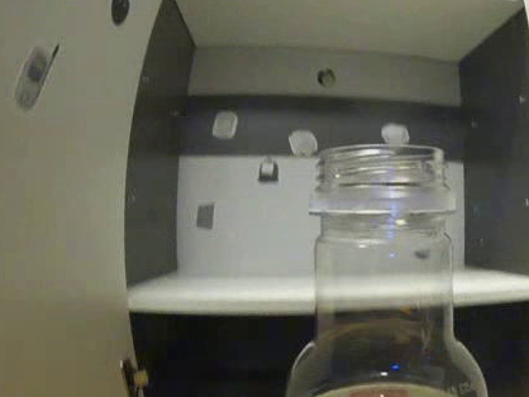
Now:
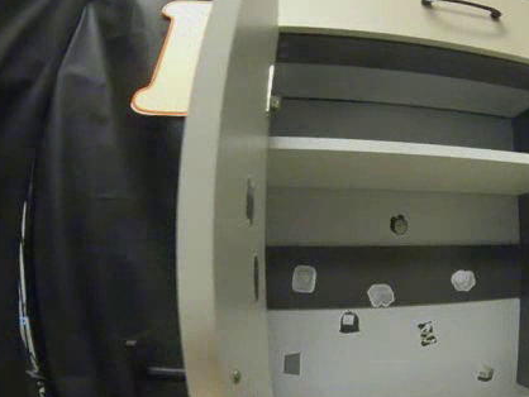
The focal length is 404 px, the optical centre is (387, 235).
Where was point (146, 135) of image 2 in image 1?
hidden
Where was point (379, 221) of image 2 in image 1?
[306, 75]
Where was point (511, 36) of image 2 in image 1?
out of view
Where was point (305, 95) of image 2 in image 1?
out of view
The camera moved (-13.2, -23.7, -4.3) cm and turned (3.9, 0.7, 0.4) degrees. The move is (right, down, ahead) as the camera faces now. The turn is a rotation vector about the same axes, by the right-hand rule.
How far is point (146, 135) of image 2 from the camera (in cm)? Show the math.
In image 1: hidden, so can't triangulate
Estimated depth ≈ 63.5 cm
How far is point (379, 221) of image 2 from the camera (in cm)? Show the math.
In image 1: (306, 75)
Lens distortion: too large to triangulate
Estimated depth ≈ 67.2 cm
